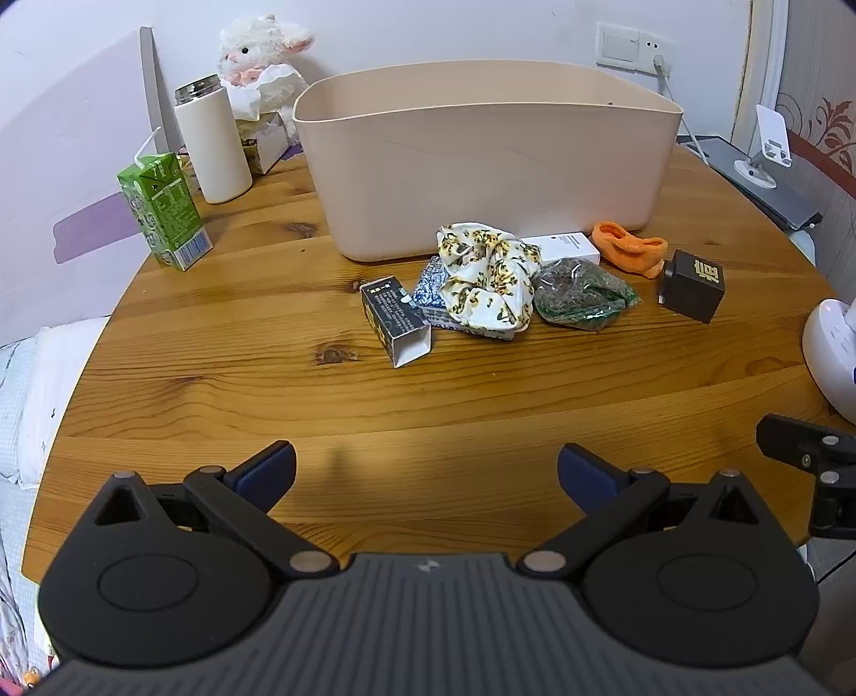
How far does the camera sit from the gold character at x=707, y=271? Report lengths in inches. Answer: around 8.8 in
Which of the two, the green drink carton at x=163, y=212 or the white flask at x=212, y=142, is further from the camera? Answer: the white flask
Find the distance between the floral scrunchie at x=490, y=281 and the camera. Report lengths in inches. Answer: around 8.6 in
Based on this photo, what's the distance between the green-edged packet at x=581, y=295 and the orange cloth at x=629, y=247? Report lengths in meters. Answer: around 0.073 m
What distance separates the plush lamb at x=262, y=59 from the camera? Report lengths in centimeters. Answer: around 42.6 cm
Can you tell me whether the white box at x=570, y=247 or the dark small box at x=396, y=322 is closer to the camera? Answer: the dark small box
